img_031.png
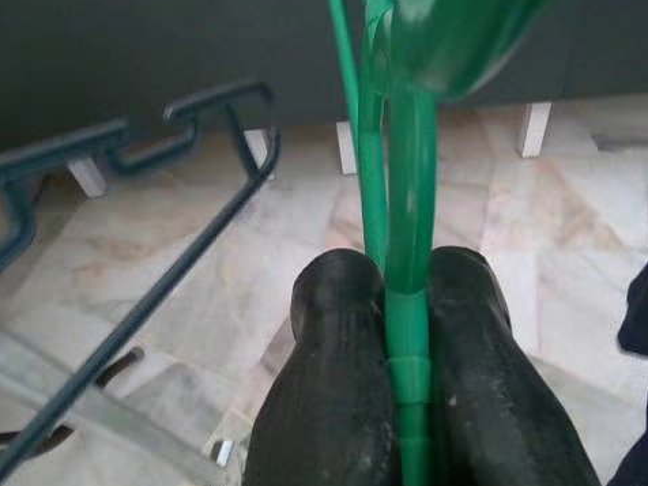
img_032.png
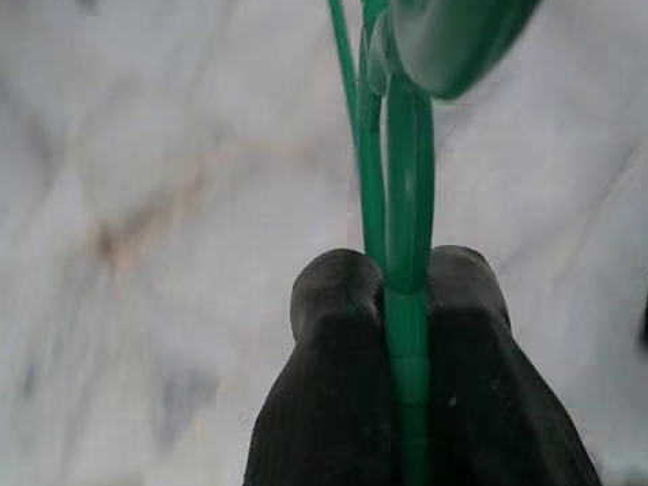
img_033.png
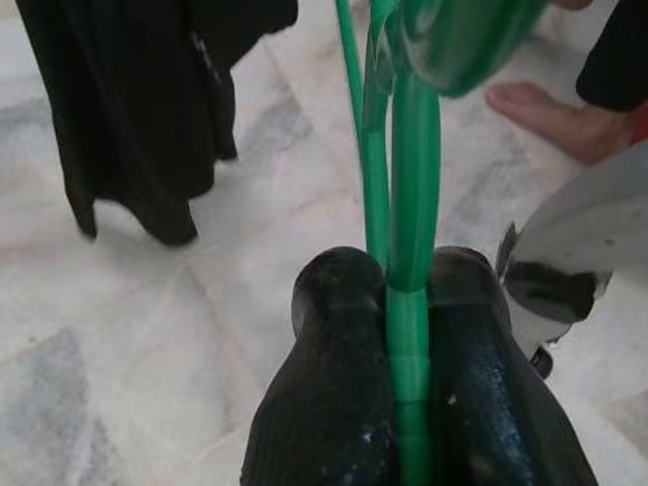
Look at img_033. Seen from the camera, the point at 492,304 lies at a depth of 0.08 meters.
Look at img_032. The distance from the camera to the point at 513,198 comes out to 0.67 meters.
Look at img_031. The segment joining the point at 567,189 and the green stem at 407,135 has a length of 1.16 meters.
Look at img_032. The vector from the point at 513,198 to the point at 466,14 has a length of 0.64 meters.
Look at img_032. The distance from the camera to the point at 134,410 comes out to 0.72 meters.
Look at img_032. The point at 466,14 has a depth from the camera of 0.07 meters.
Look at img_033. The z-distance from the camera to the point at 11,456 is 0.70 meters.
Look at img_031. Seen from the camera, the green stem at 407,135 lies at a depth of 0.07 meters.
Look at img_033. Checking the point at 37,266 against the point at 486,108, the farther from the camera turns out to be the point at 486,108.
